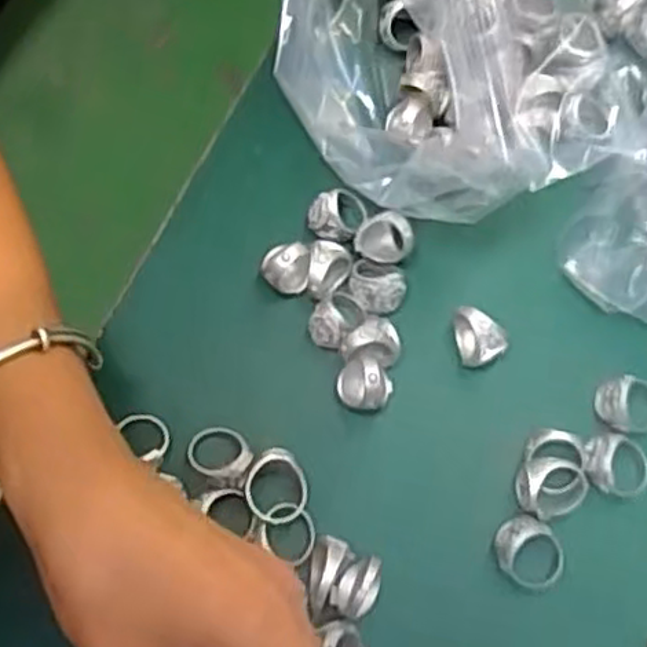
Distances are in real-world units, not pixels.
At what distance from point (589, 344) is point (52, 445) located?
9.79 inches

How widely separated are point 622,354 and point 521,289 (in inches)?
2.14

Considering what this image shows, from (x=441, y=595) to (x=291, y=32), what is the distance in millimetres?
266

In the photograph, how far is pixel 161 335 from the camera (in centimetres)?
39.7

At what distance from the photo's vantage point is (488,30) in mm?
403

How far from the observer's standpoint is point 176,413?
1.251 ft

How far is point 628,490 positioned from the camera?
1.268 ft

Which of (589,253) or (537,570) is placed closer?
(537,570)

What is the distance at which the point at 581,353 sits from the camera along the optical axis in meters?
0.410

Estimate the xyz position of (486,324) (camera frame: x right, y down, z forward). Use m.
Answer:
(0.072, 0.000, 0.388)

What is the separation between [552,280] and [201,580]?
23.3cm

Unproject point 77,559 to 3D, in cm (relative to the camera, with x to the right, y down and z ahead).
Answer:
(-7.3, 7.0, 26.1)

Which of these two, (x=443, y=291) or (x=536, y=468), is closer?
(x=536, y=468)

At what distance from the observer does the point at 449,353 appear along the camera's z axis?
40.5cm

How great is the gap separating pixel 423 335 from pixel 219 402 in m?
0.099

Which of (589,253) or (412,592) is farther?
(589,253)

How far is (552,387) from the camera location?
404 mm

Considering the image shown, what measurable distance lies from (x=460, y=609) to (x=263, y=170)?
21.7cm

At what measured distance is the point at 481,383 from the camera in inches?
15.82

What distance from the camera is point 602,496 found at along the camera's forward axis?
15.12 inches

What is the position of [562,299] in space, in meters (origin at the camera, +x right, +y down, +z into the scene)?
(0.113, -0.012, 0.418)
